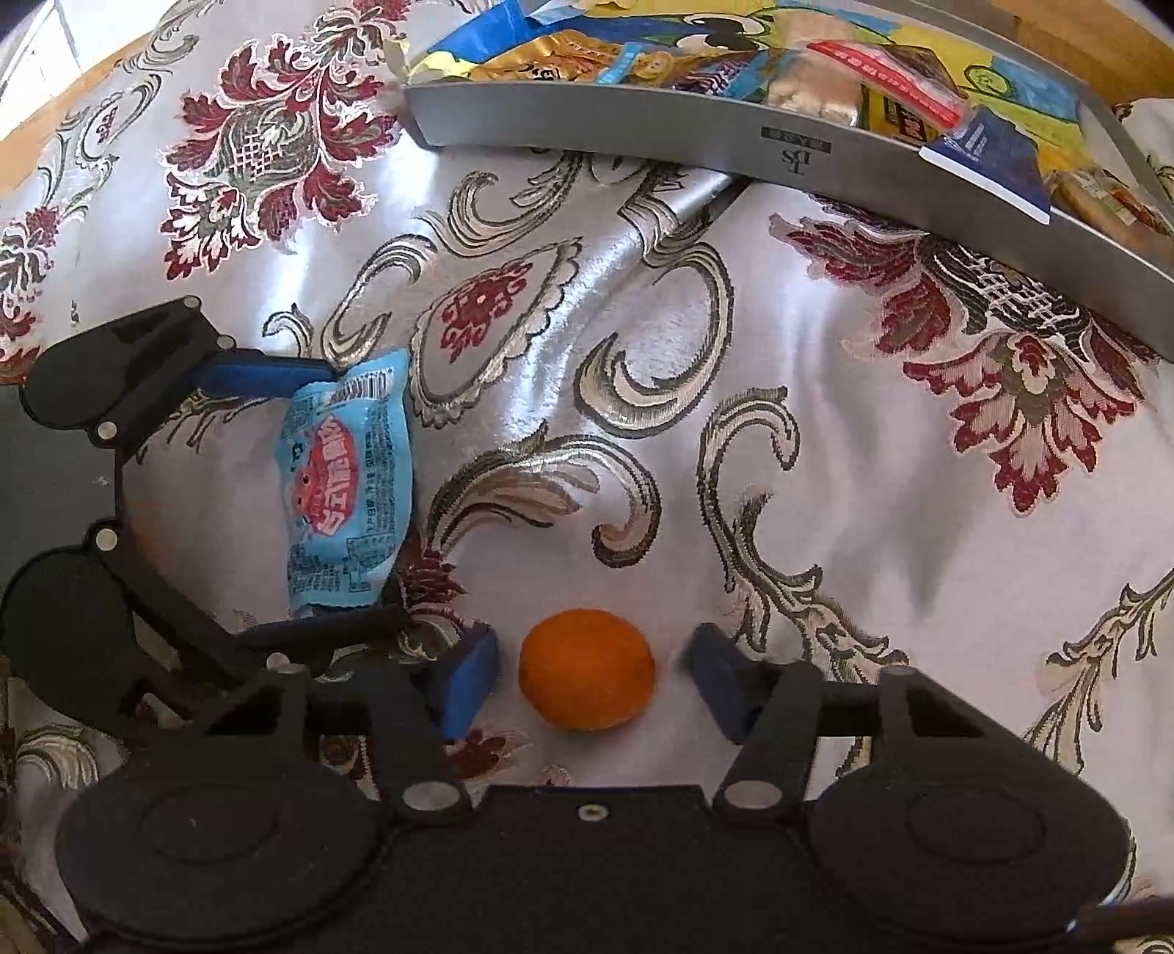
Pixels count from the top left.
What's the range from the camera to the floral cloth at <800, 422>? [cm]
15.5 cm from the camera.
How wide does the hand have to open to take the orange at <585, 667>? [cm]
The orange at <585, 667>: about 3.7 cm.
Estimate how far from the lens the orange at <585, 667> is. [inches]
That's 5.4 in.
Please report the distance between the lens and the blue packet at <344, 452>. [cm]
About 17.9 cm.
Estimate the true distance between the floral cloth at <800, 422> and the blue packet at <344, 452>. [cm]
That's roughly 15.1 cm.
